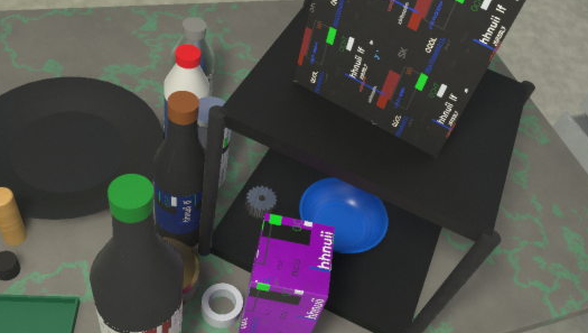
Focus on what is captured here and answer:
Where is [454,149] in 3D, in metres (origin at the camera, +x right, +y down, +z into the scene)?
(0.156, -0.016, 0.545)

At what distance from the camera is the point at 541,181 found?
0.894 m

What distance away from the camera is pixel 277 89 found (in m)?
0.556

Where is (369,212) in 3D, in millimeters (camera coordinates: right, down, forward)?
(101, 62, 758)

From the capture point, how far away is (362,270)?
2.345 feet

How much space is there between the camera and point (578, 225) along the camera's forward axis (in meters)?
0.847

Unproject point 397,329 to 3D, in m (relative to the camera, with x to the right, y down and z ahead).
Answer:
(0.124, 0.195, 0.672)

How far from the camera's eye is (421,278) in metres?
0.722

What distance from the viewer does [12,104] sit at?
2.583ft

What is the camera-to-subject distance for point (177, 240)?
67.5 cm

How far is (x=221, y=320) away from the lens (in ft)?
2.095

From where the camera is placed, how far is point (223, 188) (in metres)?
0.778
